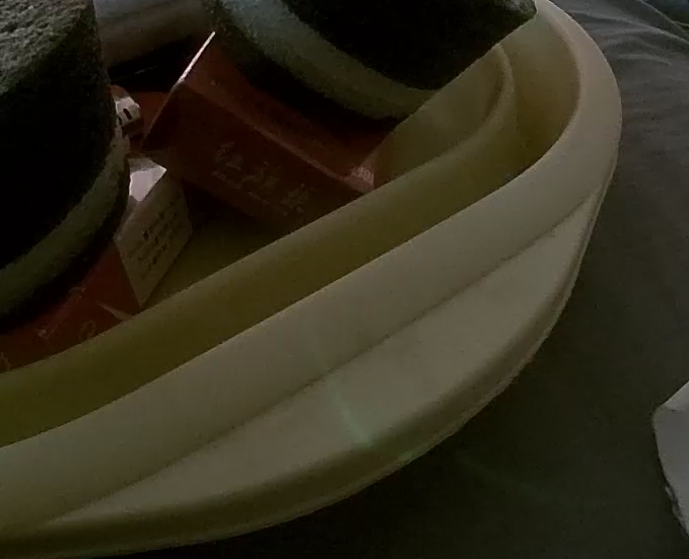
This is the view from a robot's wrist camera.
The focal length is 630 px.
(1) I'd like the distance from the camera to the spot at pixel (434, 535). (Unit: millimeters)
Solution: 108 mm
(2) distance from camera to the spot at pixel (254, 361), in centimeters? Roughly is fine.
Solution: 7 cm
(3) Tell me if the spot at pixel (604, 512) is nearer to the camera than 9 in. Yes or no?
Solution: yes
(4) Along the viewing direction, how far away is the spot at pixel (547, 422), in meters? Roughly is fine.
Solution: 0.12 m
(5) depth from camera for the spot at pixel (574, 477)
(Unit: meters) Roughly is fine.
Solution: 0.12 m
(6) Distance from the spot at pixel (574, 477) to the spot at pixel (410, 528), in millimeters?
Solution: 35 mm
